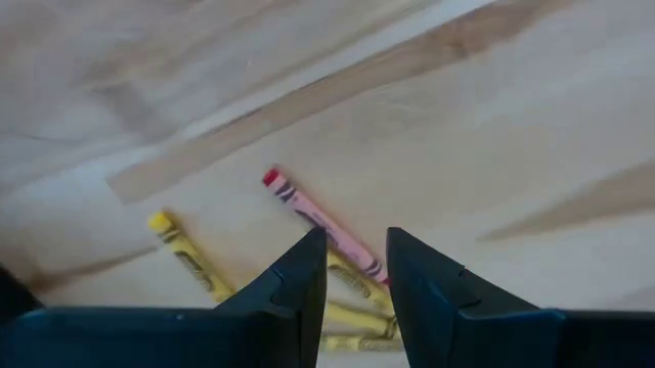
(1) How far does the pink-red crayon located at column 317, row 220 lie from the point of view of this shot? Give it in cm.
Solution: 16.4 centimetres
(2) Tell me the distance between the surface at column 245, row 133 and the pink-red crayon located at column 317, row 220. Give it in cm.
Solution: 5.4 centimetres
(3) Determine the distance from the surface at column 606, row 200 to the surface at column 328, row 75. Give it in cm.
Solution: 14.7 centimetres
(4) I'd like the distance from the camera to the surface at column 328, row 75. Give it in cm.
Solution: 13.5 centimetres
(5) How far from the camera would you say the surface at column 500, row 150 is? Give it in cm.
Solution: 14.9 centimetres
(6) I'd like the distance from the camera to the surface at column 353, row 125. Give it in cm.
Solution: 14.4 centimetres
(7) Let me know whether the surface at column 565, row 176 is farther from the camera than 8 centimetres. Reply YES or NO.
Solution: YES
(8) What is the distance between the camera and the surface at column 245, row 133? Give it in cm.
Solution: 14.6 centimetres
